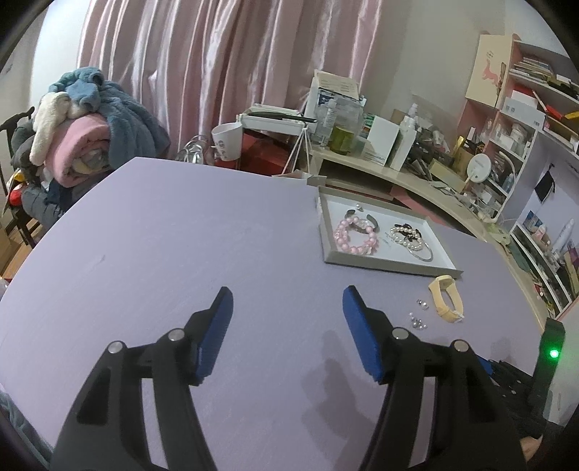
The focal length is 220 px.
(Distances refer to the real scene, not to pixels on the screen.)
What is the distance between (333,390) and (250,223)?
26.2 centimetres

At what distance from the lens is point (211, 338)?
8.2cm

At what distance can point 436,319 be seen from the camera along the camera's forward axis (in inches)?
10.60

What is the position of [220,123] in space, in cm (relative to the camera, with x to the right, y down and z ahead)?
(-32.4, -53.8, 92.3)

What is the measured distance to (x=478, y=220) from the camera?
2.409 ft

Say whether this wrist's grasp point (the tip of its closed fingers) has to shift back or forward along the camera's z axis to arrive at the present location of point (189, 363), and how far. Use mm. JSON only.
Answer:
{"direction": "back", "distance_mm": 68}

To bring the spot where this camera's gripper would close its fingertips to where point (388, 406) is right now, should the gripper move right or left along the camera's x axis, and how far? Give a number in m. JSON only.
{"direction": "right", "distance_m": 0.027}

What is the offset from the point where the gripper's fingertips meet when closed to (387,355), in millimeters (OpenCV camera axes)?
(34, 6, -68)

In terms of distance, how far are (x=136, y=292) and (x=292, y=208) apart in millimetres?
293

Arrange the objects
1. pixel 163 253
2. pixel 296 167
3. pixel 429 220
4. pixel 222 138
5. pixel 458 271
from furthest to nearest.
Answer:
pixel 296 167 > pixel 222 138 > pixel 429 220 > pixel 458 271 > pixel 163 253

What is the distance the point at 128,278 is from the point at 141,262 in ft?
0.10

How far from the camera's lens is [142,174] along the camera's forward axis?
39.3 cm

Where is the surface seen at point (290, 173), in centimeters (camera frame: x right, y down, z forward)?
(0.6, -21.6, 73.7)

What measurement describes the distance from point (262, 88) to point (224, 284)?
3.150ft

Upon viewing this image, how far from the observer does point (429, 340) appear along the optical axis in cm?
23.8

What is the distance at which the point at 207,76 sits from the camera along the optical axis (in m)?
0.76

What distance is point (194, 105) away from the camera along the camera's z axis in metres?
0.87

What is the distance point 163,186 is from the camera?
0.37 meters

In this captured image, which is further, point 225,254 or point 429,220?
point 429,220

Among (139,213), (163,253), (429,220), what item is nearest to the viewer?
(163,253)

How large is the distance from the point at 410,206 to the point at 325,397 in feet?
2.71

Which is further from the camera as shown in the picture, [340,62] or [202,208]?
[340,62]

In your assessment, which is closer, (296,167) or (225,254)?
(225,254)

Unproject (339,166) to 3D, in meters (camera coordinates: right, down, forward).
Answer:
(0.206, -0.286, 0.854)

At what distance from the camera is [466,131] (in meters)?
0.94

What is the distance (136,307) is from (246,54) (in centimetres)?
107.0

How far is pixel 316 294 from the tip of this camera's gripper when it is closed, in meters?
0.15
